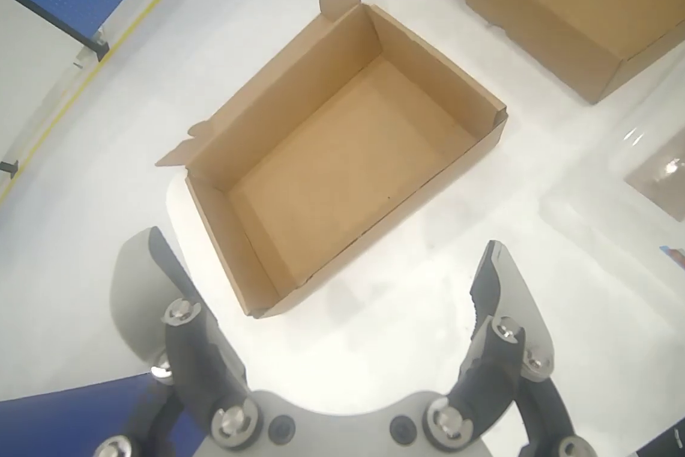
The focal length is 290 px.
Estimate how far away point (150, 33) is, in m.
1.992
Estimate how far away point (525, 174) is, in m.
0.290
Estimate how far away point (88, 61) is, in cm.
228.8
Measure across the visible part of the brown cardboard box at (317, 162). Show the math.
Physical size ≈ 31.7 cm
Endpoints: (223, 264), (428, 44)
Apparent size = sqrt((428 - 223)^2 + (264 - 44)^2) = 301 px
